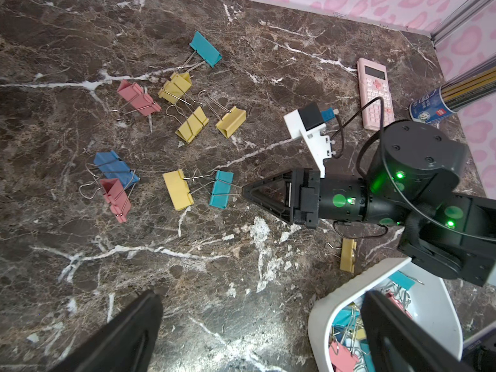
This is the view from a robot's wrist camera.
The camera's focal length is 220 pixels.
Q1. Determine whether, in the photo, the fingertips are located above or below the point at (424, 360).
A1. Above.

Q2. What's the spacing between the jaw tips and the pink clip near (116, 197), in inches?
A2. 9.2 in.

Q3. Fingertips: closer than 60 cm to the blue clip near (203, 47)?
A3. Yes.

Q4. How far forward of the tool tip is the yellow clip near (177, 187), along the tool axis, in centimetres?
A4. 19.8 cm.

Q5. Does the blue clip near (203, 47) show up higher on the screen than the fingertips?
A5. Yes.

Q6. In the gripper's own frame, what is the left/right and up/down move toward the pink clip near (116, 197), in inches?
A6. 6.7 in to the left, 1.7 in down.

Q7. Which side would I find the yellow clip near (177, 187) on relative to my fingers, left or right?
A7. Left.

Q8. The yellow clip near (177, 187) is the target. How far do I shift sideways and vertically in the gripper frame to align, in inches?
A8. 4.5 in to the left, 2.2 in down.

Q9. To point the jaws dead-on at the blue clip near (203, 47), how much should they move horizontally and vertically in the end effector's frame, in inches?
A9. 3.9 in to the left, 4.3 in up.

